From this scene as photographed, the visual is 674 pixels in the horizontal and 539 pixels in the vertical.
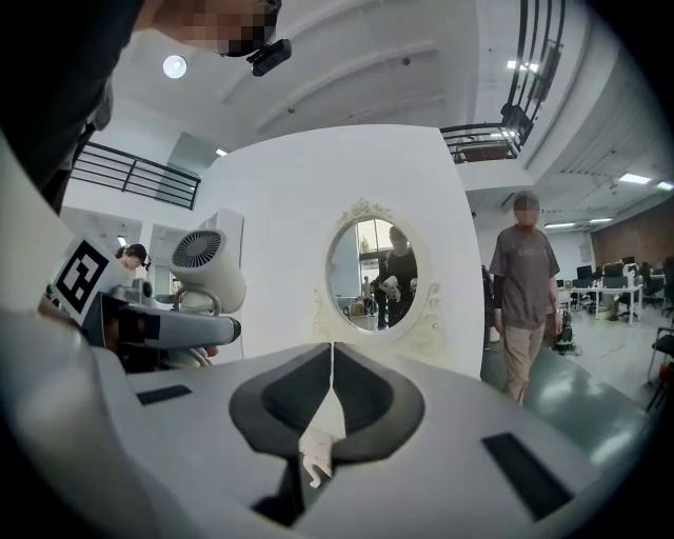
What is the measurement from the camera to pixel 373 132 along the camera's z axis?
0.837 m

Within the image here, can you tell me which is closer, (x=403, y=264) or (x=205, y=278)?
(x=205, y=278)

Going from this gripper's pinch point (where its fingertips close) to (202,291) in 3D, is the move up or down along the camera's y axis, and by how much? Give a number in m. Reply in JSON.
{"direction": "up", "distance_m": 0.028}

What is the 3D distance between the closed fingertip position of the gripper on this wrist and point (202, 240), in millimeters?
162

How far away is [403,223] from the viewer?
672 millimetres

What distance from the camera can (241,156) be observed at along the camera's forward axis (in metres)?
1.715

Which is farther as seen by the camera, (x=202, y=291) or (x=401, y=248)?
(x=401, y=248)

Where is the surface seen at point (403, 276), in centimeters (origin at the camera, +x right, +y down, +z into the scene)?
(31.2, 4.6, 70.8)

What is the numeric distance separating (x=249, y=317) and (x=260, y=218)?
33.12 inches

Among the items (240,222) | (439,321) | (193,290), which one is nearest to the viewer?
(193,290)

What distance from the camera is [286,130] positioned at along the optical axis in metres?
3.783

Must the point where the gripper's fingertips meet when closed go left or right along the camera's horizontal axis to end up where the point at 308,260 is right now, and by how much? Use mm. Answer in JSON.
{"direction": "left", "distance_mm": 167}

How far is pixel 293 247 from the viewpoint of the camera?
3.323 ft

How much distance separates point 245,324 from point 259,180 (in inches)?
53.20

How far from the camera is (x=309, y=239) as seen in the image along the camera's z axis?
954 mm

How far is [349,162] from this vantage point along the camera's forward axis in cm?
88.6

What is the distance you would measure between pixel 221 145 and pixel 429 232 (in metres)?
6.170

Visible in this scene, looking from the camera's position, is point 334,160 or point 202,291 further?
point 334,160

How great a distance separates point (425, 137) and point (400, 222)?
0.579m

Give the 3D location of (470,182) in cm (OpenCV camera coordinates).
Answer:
(194.7, -122.6, 175.6)

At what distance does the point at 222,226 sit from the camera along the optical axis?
1.213 m

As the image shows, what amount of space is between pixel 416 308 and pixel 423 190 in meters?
0.564

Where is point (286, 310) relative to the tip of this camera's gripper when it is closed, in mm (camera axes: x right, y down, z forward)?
(-317, 230, 877)

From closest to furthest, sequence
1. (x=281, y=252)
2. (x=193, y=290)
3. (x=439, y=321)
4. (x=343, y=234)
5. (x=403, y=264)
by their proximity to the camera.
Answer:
(x=193, y=290)
(x=439, y=321)
(x=403, y=264)
(x=343, y=234)
(x=281, y=252)

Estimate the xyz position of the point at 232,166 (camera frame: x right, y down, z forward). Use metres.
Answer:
(-1.505, -1.433, 1.818)

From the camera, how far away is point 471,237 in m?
0.571

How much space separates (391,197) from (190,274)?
834 mm
